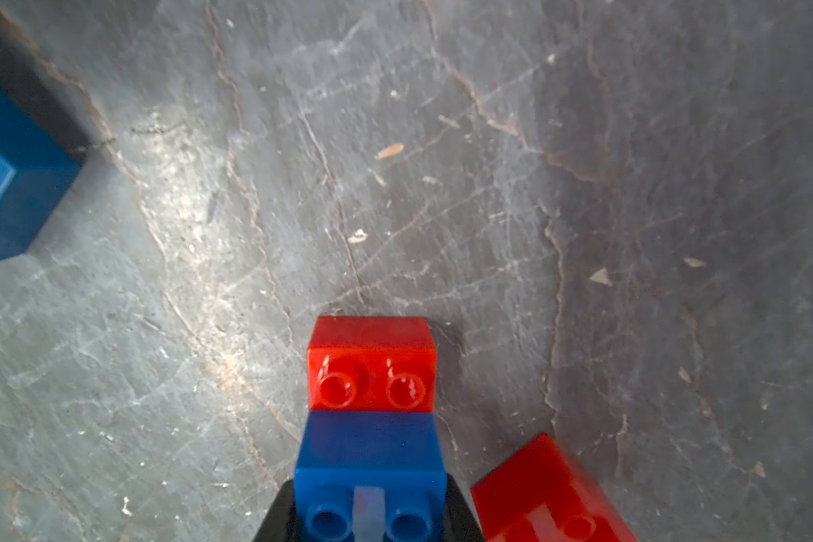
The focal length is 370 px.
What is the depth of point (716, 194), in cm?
9.3
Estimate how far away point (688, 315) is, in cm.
10.4
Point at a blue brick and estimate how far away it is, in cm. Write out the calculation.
Pixel: (362, 449)
Opposite edges: (296, 502), (443, 507)
Size in pixels = √((443 - 296)² + (507 - 502)²) = 147 px
Physical size ≈ 3.1 cm
Distance from the camera = focal length · physical size / size in pixels = 370 · 3.1 / 147 = 7.8 cm
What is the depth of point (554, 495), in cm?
10.2
